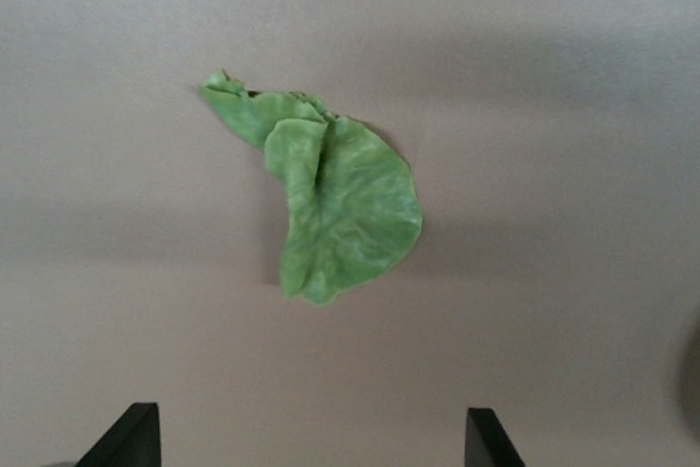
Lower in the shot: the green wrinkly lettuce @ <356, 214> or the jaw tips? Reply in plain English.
In the shot, the jaw tips appear lower than the green wrinkly lettuce @ <356, 214>.
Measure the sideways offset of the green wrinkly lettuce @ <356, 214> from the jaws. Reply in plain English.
The side-to-side move that centers the gripper on the green wrinkly lettuce @ <356, 214> is 1.6 cm to the right.
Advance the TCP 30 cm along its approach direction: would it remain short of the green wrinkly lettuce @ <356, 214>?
No.
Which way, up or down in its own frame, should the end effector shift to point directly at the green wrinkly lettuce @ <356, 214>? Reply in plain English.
In the end effector's frame, the vertical direction toward the green wrinkly lettuce @ <356, 214> is up.
